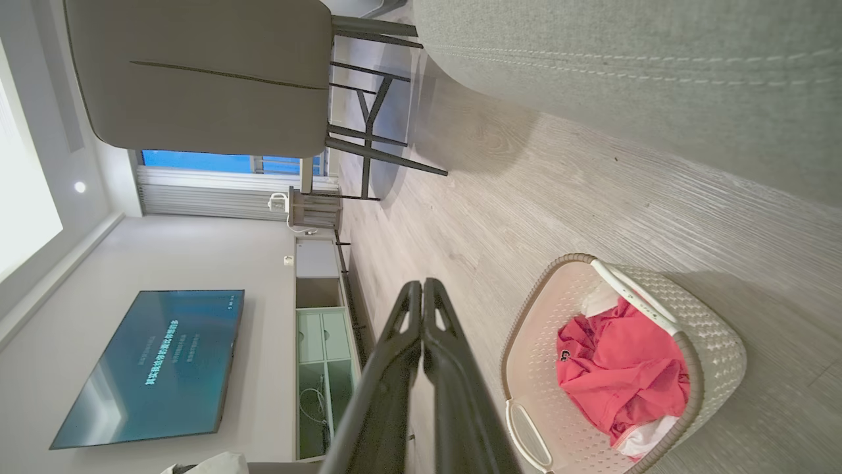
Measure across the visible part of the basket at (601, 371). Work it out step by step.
Real span ≈ 23.2 cm
Opposite edges: (522, 309), (686, 438)
Span in the image = √((686 - 522)² + (438 - 309)²) = 209 px
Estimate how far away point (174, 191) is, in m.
3.18
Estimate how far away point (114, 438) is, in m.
1.46
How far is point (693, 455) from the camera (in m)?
0.38
